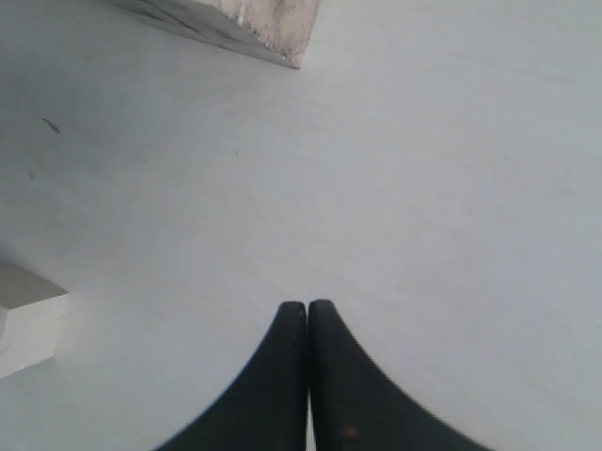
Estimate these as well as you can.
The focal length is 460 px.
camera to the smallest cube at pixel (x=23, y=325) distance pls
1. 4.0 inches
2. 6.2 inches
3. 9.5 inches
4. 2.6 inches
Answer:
3
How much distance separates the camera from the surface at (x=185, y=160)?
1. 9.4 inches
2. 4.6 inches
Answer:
1
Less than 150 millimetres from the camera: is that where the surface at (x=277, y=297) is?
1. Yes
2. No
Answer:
2
